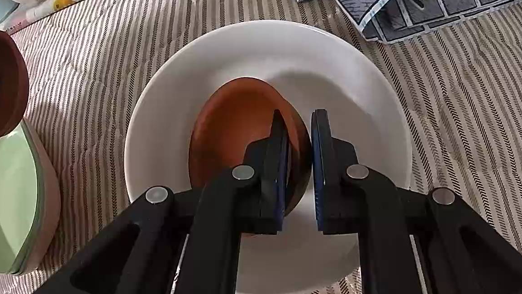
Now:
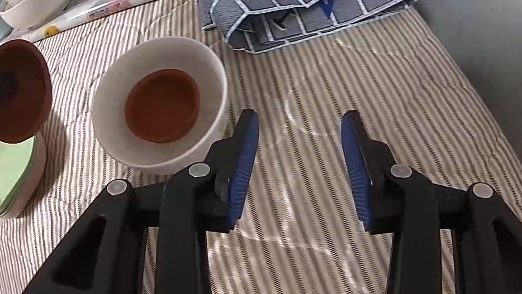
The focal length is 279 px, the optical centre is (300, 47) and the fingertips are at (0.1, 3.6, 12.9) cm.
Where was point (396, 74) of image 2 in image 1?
out of view
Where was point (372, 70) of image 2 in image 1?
out of view
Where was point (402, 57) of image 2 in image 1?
out of view
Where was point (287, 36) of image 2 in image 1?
[427, 18]
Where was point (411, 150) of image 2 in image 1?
out of view
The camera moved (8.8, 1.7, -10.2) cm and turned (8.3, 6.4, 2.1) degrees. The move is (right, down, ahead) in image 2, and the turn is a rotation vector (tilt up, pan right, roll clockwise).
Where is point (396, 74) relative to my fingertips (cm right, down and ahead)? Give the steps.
Same point in image 1: out of view, so can't triangulate
Depth ≈ 28.2 cm
Right of the camera ≈ 10.1 cm
Down from the camera ≈ 2.8 cm
From the fingertips = (right, down, depth) - fingertips = (10.1, 2.8, 28.2) - (0.1, 3.6, 12.9) = (10.0, -0.8, 15.3) cm
Between the fingers? no
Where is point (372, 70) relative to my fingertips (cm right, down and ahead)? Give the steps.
Same point in image 1: out of view, so can't triangulate
Depth ≈ 28.6 cm
Right of the camera = (x - centre x) · depth / focal length = (372 - 300) · 28.6 / 279 = 7.4 cm
Down from the camera = (y - centre y) · depth / focal length = (70 - 47) · 28.6 / 279 = 2.4 cm
From the fingertips = (right, down, depth) - fingertips = (7.4, 2.4, 28.6) - (0.1, 3.6, 12.9) = (7.3, -1.2, 15.7) cm
Between the fingers? no
